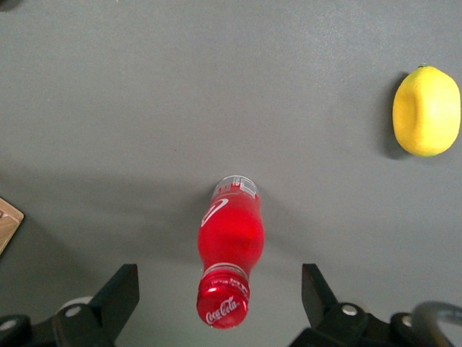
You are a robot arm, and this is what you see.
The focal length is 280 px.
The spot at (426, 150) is 40 millimetres above the work surface.
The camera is 306 millimetres above the work surface.
